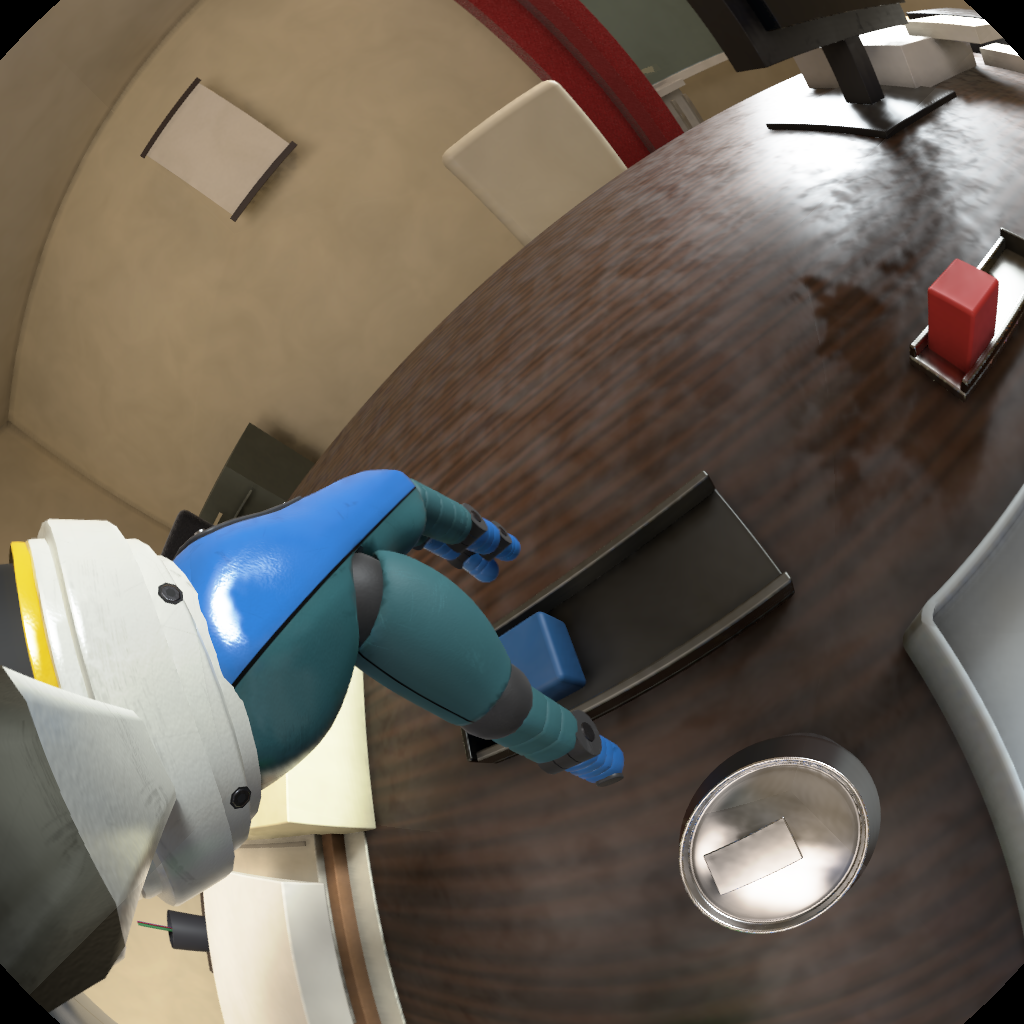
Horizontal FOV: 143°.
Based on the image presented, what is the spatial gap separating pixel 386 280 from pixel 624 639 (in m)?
2.268

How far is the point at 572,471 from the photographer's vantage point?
341 millimetres

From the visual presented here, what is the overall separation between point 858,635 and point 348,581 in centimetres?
22.0

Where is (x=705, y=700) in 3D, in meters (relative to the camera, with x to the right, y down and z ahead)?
(0.103, 0.101, 0.187)

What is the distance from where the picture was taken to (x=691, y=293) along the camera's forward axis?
13.54 inches

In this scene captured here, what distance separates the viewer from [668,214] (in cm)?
45.1

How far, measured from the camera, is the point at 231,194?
1243 mm

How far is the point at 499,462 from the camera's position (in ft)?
1.372

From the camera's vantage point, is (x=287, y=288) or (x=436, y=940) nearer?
(x=436, y=940)

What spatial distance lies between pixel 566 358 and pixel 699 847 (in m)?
0.439

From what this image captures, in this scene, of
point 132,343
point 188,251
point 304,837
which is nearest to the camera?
point 304,837

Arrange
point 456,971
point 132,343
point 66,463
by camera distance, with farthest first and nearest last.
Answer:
point 66,463, point 132,343, point 456,971

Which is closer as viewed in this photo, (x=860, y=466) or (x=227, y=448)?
(x=860, y=466)

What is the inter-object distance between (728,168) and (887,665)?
2.246 feet

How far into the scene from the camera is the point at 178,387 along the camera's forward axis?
1899mm

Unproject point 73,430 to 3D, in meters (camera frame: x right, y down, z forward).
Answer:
(-3.191, -0.593, 1.720)

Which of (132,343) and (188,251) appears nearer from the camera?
(188,251)

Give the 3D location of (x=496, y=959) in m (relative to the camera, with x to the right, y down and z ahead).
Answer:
(-0.010, 0.300, 0.157)

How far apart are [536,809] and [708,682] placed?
0.134 metres

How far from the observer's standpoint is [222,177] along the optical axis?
3.812 ft

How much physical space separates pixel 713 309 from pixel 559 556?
26.5 cm

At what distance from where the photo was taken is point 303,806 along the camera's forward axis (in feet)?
0.816

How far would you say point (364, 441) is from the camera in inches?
30.40
